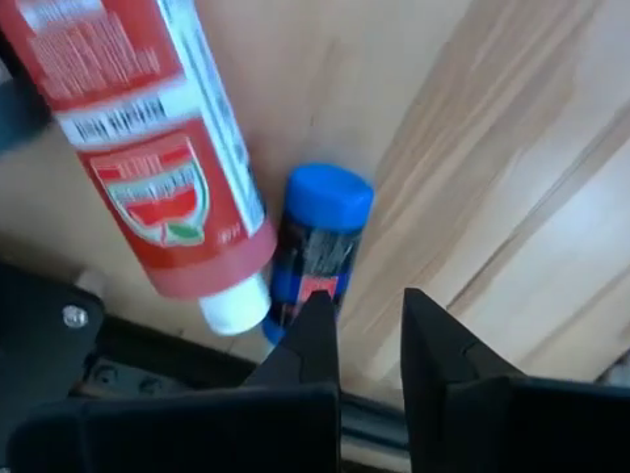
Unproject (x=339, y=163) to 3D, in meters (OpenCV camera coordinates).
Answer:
(0.010, -0.031, 0.179)

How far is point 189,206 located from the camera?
131 millimetres

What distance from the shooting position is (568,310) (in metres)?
0.25

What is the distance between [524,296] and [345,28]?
0.564ft

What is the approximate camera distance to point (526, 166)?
0.634 ft

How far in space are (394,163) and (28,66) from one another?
131 mm

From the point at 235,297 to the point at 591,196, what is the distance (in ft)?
0.59

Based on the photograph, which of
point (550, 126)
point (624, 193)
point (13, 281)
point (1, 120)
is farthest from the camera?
point (624, 193)

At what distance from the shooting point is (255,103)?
6.37 inches

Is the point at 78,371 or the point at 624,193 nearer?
the point at 78,371

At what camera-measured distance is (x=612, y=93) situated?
0.18 m

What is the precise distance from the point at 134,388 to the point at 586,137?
23.7cm

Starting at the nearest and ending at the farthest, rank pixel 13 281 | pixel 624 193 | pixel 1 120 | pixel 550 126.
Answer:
1. pixel 1 120
2. pixel 13 281
3. pixel 550 126
4. pixel 624 193

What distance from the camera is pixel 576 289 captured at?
23.8cm

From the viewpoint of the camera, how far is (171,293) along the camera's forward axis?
14.8 centimetres

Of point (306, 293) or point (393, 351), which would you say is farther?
point (393, 351)

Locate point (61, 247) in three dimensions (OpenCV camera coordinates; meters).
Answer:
(-0.107, 0.005, 0.180)

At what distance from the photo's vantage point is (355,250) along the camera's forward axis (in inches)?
6.86

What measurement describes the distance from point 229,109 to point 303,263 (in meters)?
0.07

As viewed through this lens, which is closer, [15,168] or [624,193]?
[15,168]

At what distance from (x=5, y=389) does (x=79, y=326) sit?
0.04 metres

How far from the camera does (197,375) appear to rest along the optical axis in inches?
8.14

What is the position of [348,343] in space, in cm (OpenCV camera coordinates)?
(1.8, 5.8, 23.1)
